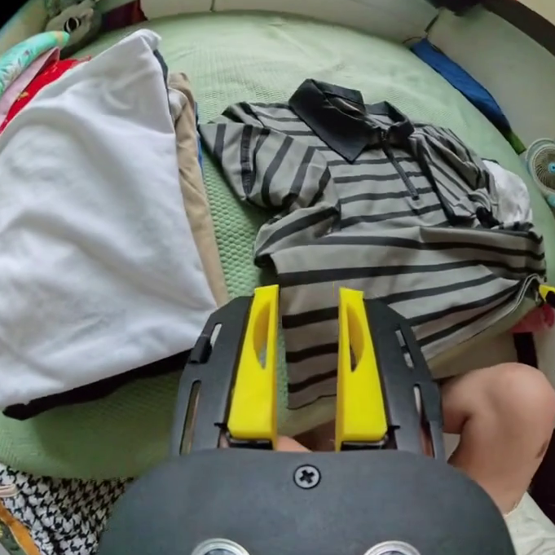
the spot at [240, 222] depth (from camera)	10.3 inches
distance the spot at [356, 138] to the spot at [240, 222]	9.3 inches
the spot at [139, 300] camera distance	5.8 inches
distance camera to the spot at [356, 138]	12.5 inches
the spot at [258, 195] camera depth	10.1 inches
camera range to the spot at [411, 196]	12.4 inches
